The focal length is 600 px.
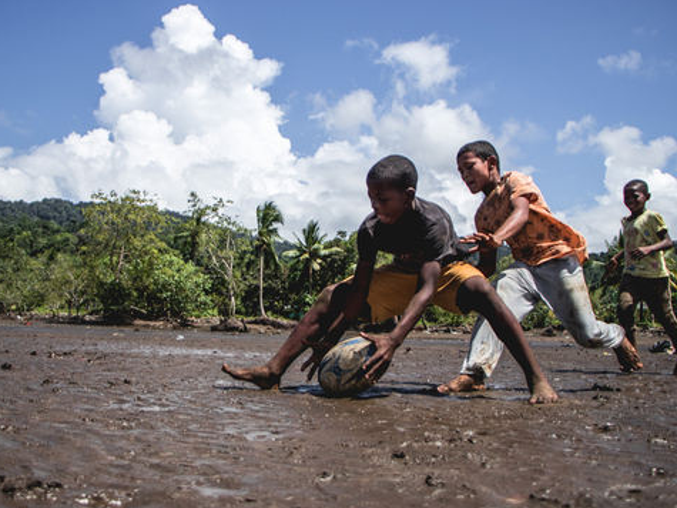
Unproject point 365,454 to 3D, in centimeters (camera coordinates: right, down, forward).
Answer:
(11, 81, 243)

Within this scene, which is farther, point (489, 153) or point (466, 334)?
point (466, 334)

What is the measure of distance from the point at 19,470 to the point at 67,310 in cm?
4928

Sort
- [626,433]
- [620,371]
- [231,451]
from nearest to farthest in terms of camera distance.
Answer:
[231,451], [626,433], [620,371]

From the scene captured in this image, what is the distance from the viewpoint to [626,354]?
6.26 meters

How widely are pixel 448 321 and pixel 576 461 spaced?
1938 inches

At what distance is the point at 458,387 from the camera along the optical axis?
4.66m

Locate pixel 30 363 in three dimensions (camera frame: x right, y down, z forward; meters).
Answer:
(-3.19, 1.13, 6.32)

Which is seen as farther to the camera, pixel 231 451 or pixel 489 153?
pixel 489 153

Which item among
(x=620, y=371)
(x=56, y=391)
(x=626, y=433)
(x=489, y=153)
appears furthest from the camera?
(x=620, y=371)

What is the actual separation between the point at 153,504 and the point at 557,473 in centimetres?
137

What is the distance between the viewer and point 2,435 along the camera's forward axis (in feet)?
8.62

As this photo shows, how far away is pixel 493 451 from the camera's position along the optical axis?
247 centimetres

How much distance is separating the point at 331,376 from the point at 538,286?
2008 millimetres

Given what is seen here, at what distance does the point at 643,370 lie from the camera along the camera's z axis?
7.36m

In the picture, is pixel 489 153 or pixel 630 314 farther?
pixel 630 314

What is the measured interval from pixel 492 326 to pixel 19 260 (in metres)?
70.6

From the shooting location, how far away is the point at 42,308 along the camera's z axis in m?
45.9

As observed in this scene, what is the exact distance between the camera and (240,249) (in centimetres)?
4888

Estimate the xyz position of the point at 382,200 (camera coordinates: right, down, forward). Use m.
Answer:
(0.28, -0.34, 3.79)

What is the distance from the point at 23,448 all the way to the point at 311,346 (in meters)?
2.29

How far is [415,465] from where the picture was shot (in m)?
2.24

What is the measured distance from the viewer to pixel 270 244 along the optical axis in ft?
165
